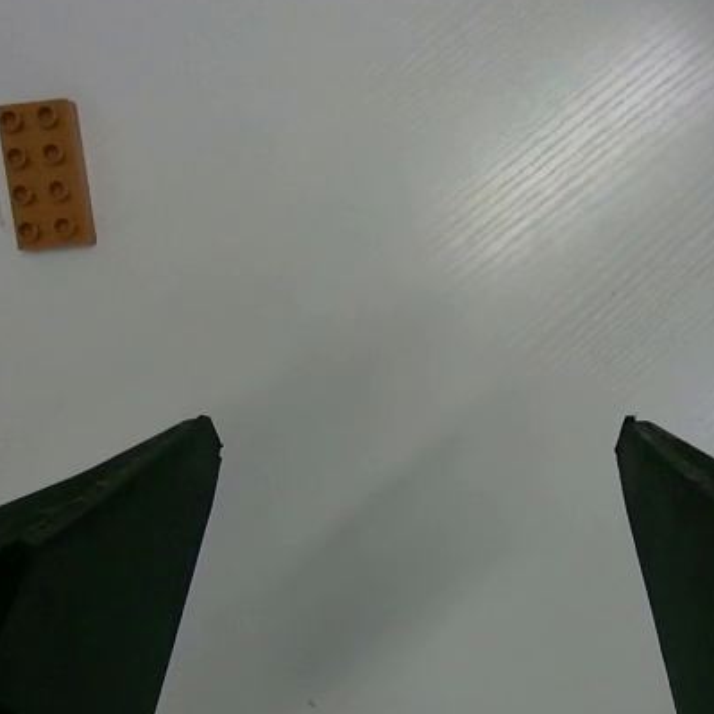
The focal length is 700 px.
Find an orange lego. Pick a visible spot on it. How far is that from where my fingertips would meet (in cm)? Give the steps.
Where the fingertips would meet: pixel (415, 435), depth ≈ 14.9 cm
Orange lego: pixel (40, 136), depth ≈ 30.5 cm
Ahead = object depth - fingertip depth = 30.5 - 14.9 = 15.6 cm
Right of the fingertips ≈ -17.2 cm
Down from the fingertips ≈ -11.1 cm
Total distance = √(ahead² + right² + down²) = √(15.6² + (-17.2)² + (-11.1)²) = 25.7 cm
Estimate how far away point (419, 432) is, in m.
0.33
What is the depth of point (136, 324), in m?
0.32
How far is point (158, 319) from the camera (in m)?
0.32
